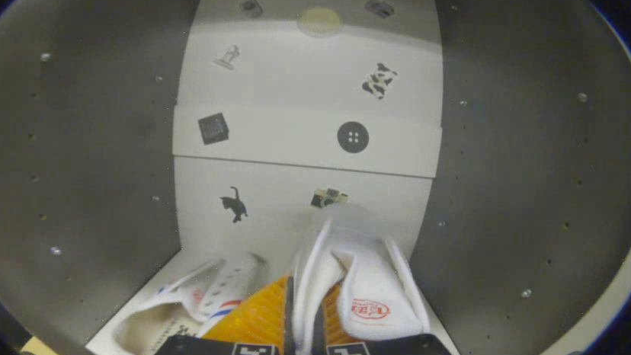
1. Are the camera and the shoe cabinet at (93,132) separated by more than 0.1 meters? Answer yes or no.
yes
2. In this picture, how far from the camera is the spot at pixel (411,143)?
0.275 meters
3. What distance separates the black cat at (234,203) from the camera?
0.287 meters
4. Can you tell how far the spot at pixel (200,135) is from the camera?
0.268 meters
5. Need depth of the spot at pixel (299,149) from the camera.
0.274 meters
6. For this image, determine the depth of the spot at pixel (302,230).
0.292 meters
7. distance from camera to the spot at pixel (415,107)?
0.269 meters
